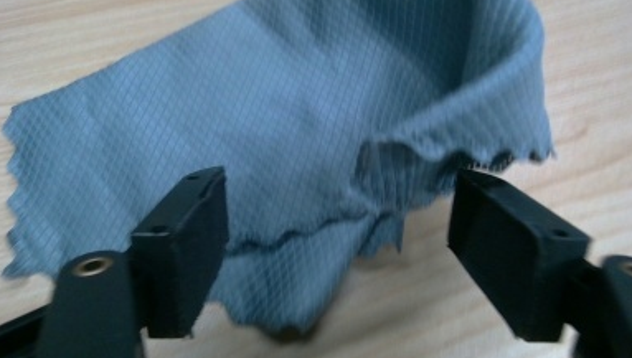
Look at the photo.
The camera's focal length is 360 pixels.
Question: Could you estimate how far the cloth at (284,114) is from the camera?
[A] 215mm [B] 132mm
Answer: B

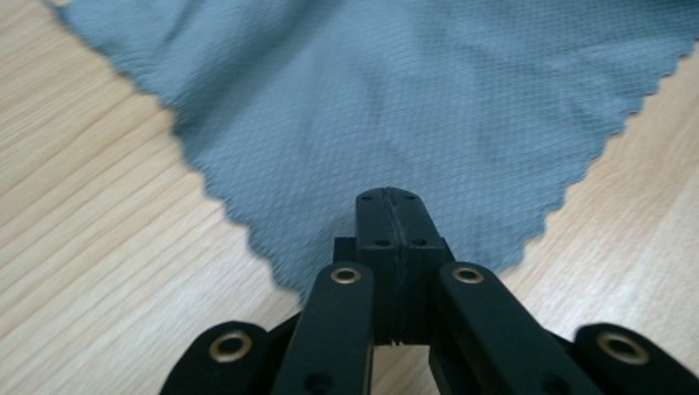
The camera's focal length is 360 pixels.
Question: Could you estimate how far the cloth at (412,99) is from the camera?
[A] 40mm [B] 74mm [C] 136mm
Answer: C

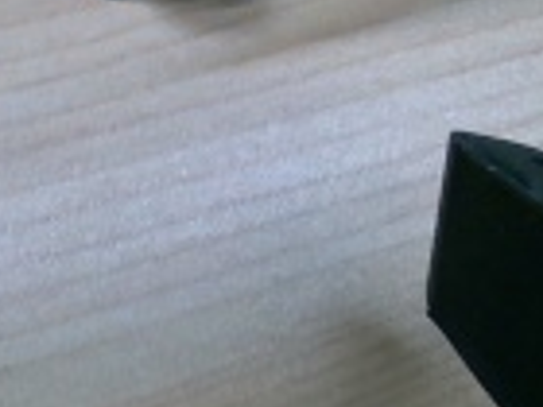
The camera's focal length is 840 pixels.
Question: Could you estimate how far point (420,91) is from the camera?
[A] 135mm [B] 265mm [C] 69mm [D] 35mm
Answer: A

